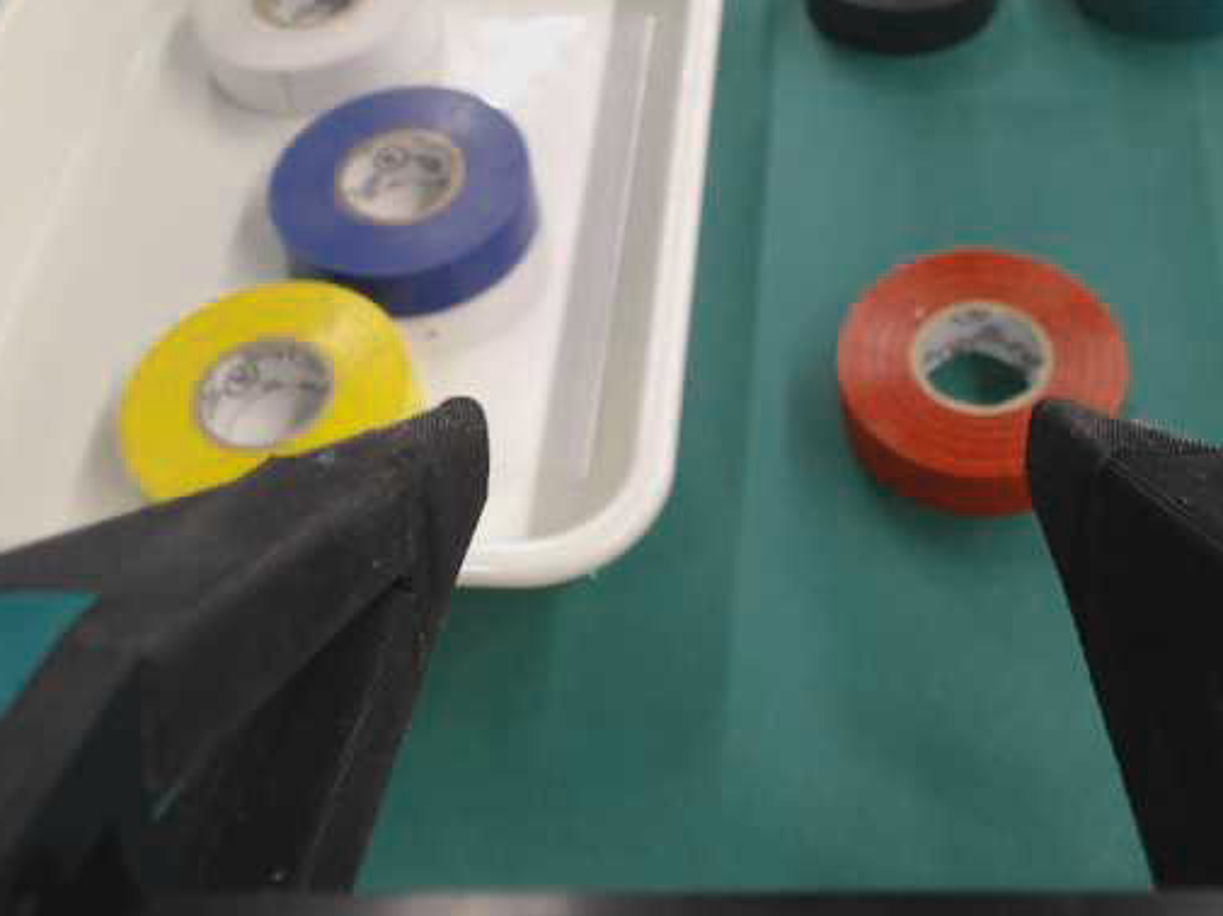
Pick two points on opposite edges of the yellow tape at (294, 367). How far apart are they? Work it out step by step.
Physical span ≈ 7.3 cm
Edge pixels: (119, 428), (395, 329)
Apparent span = √((395 − 119)² + (428 − 329)²) = 293 px
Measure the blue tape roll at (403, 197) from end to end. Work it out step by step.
Physical span ≈ 7.2 cm
Edge pixels: (276, 228), (528, 177)
Apparent span = √((528 − 276)² + (228 − 177)²) = 257 px
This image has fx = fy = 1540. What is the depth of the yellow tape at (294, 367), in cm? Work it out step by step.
Distance = focal length × physical span / apparent span = 1540 × 7.3 / 293 = 38.4 cm
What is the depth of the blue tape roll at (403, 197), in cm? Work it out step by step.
Distance = focal length × physical span / apparent span = 1540 × 7.2 / 257 = 43.1 cm
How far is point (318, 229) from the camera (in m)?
0.43
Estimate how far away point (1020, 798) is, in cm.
34.6
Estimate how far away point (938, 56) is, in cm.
49.9
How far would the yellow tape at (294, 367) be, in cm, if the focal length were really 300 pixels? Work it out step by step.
Distance = focal length × physical span / apparent span = 300 × 7.3 / 293 = 7.5 cm
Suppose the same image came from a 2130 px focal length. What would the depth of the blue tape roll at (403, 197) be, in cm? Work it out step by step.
Distance = focal length × physical span / apparent span = 2130 × 7.2 / 257 = 59.7 cm
